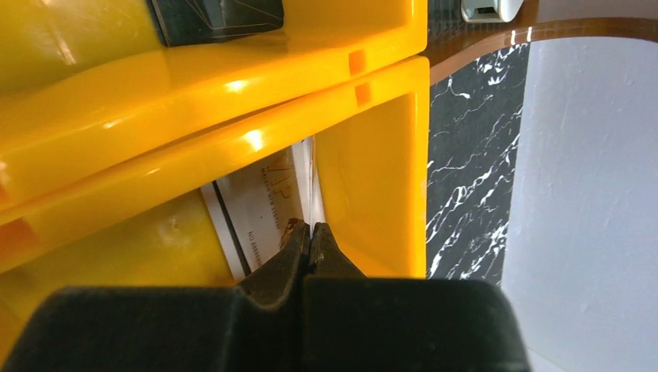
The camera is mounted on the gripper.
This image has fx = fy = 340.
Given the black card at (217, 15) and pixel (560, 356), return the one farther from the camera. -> pixel (560, 356)
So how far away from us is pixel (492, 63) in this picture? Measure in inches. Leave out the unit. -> 12.0
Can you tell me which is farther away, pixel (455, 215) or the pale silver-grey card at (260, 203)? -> pixel (455, 215)
